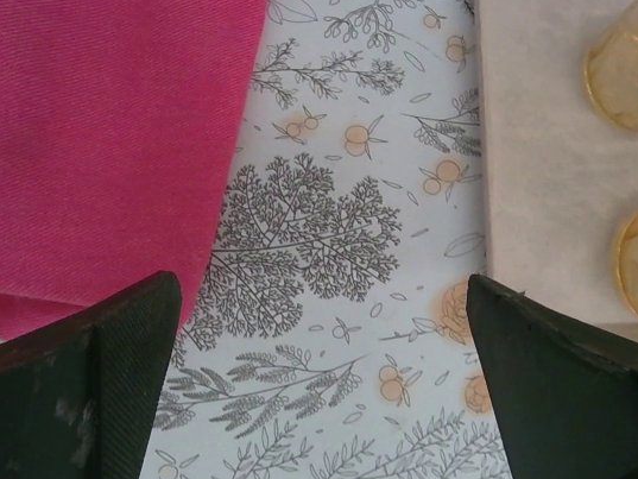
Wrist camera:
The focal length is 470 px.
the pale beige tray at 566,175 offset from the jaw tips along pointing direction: 8.6 centimeters
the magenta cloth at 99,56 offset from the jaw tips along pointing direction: 8.9 centimeters
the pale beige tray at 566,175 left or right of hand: Right
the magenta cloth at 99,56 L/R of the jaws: Left
